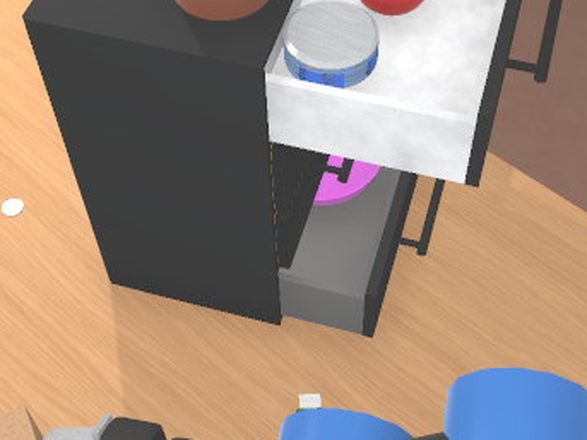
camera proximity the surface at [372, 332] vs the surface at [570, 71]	The surface at [372, 332].
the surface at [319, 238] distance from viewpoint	1.146 m.
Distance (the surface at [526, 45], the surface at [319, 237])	1.493 m.
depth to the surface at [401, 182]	1.077 m.
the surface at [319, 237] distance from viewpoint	1.147 m.
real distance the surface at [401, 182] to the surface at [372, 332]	0.166 m.
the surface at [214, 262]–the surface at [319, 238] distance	0.168 m.
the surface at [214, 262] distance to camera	1.021 m.
